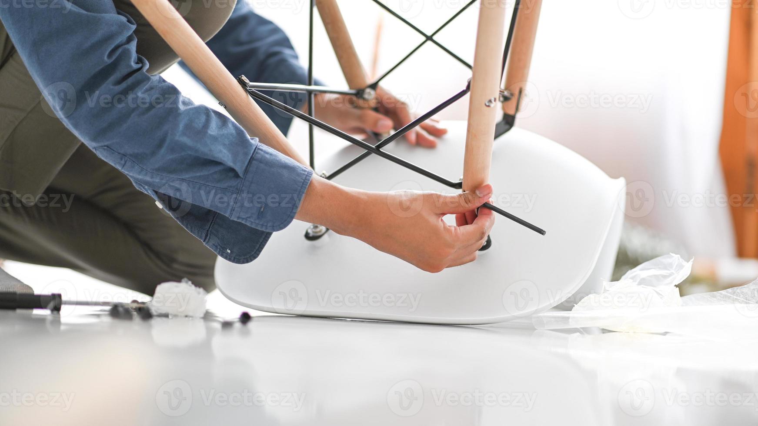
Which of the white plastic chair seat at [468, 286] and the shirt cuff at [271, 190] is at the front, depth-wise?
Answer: The shirt cuff.
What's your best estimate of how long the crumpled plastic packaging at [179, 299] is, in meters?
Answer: 0.058 m.
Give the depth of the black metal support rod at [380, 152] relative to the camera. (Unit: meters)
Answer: 0.711 m.
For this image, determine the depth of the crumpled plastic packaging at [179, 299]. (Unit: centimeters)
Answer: 81.7 cm.
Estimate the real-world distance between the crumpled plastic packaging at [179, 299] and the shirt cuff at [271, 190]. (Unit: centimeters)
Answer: 26.0 cm.
